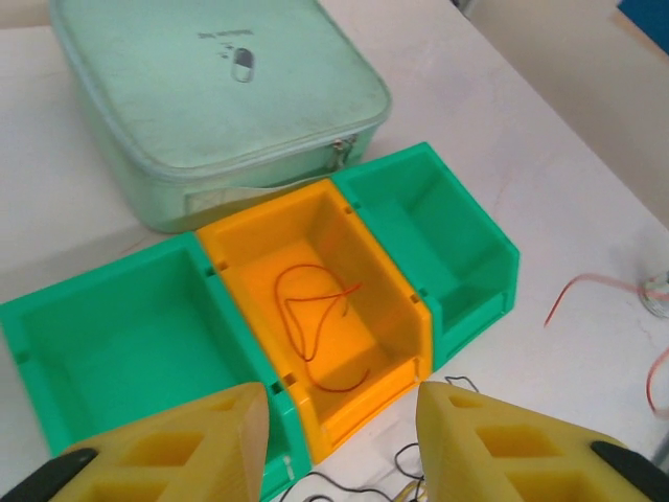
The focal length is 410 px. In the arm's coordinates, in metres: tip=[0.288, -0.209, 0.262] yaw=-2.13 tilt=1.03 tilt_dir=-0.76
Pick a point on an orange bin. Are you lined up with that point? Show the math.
Orange bin: pixel (300, 245)
Where the gripper would land if it went straight down: (238, 469)
Gap right in the image ~ 0.037 m
Gap up in the image ~ 0.190 m
Image right, in the arm's axes = (cos(yaw), sin(yaw)) = (cos(-2.13), sin(-2.13)) = (-0.531, -0.848)
Image up, in the arm's axes = (-sin(yaw), cos(yaw)) = (0.848, -0.531)
Move = gap right * image right + gap up * image up = 0.037 * (-0.531, -0.848) + 0.190 * (0.848, -0.531) = (0.141, -0.132) m
Goal = tip + move = (0.288, -0.209) + (0.141, -0.132) = (0.429, -0.341) m
Length of the move = sqrt(0.141**2 + (-0.132)**2) = 0.193 m
Lined up (within 0.02 m)? 0.193 >= 0.02, so no
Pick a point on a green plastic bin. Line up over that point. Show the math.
Green plastic bin: pixel (452, 251)
Where the gripper would land if it went straight down: (238, 469)
Gap right in the image ~ 0.190 m
Gap up in the image ~ 0.197 m
Image right, in the arm's axes = (cos(yaw), sin(yaw)) = (cos(-2.13), sin(-2.13)) = (-0.531, -0.848)
Image up, in the arm's axes = (-sin(yaw), cos(yaw)) = (0.848, -0.531)
Move = gap right * image right + gap up * image up = 0.190 * (-0.531, -0.848) + 0.197 * (0.848, -0.531) = (0.066, -0.266) m
Goal = tip + move = (0.288, -0.209) + (0.066, -0.266) = (0.354, -0.475) m
Length of the move = sqrt(0.066**2 + (-0.266)**2) = 0.274 m
Lined up before moving (within 0.02 m)? 0.274 >= 0.02, so no
